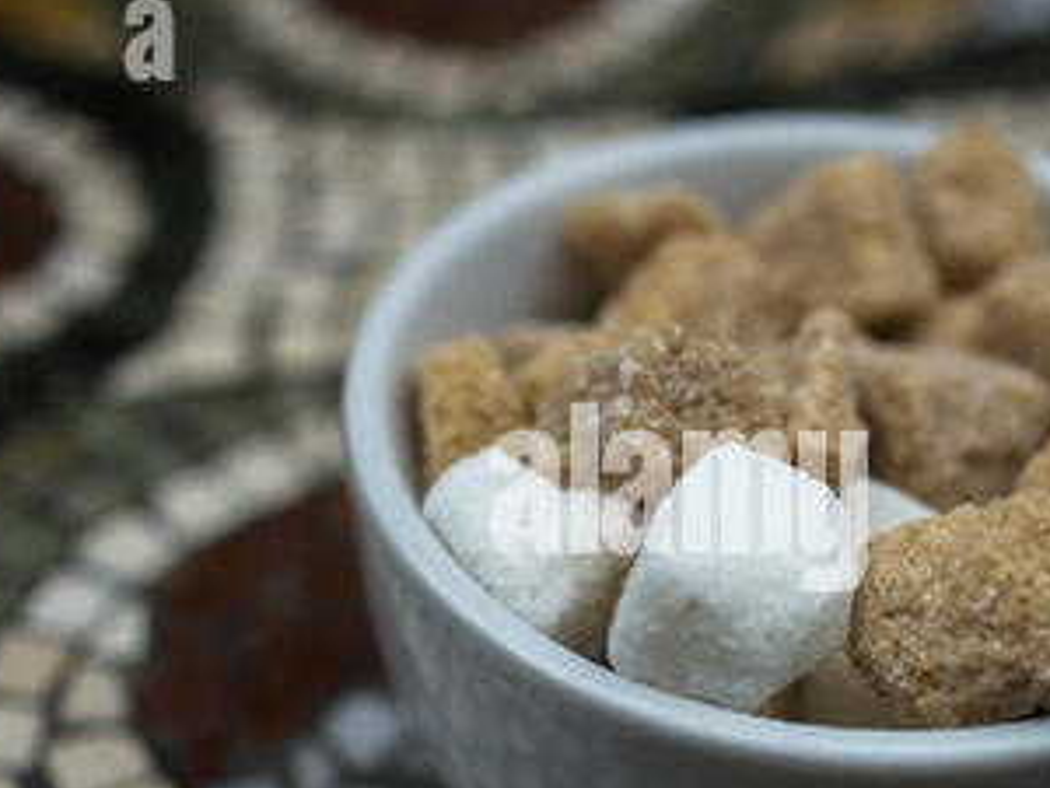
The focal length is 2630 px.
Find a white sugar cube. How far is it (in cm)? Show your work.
Pixel: (736, 583)
Opposite edges: (663, 688), (810, 478)
Size in the image = sqrt((810 - 663)**2 + (688 - 478)**2) = 256 px
True size ~ 2.1 cm
Depth = focal length * true size / size in the image = 2630 * 2.1 / 256 = 21.6 cm
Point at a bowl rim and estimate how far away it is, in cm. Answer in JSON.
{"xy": [799, 737], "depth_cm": 21.7}
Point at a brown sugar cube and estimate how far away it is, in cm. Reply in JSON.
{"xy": [995, 611], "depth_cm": 21.9}
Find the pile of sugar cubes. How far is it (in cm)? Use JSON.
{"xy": [848, 450], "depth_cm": 23.2}
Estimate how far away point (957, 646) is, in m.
0.219
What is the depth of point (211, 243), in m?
0.343
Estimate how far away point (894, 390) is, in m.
0.244
